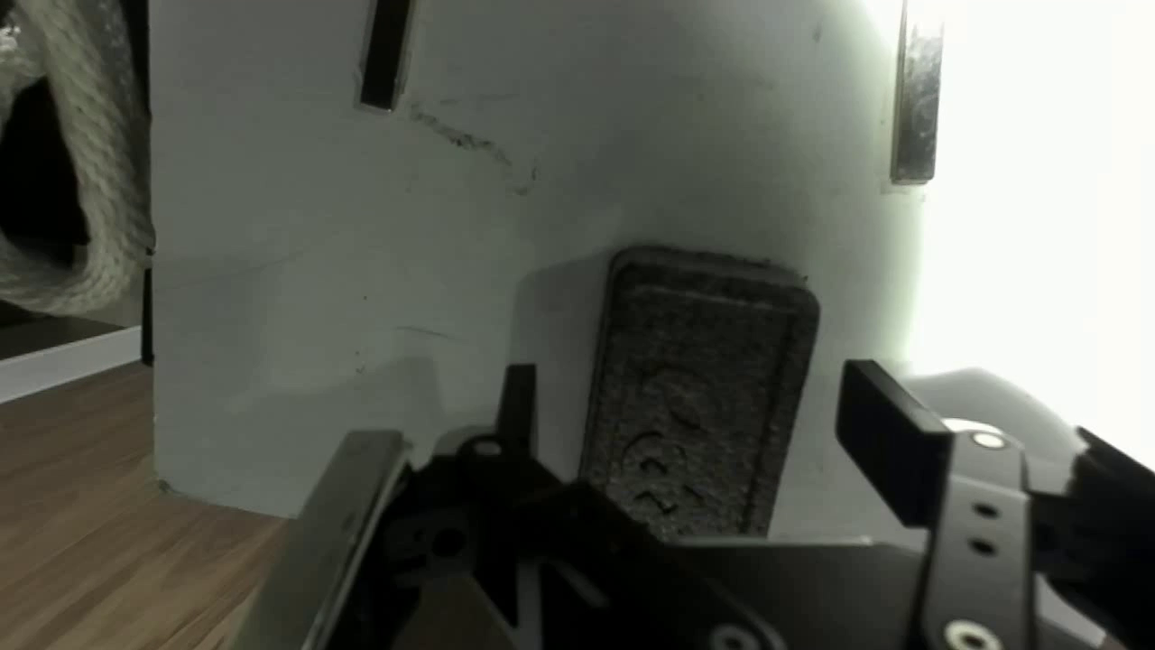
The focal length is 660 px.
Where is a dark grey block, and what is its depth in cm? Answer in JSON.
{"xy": [711, 314], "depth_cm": 16.7}
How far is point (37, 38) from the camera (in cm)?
19.3
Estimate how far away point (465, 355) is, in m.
0.196
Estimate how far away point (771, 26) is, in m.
0.168
